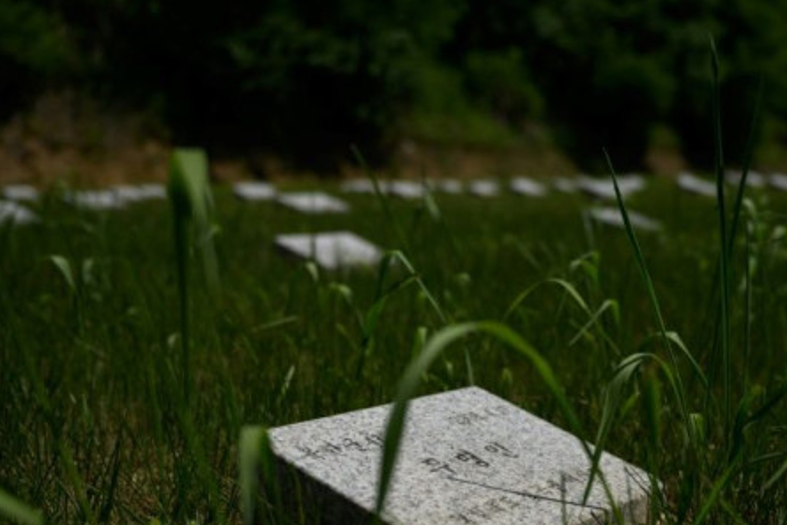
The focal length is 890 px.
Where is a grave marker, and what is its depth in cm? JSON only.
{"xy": [457, 497], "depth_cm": 106.9}
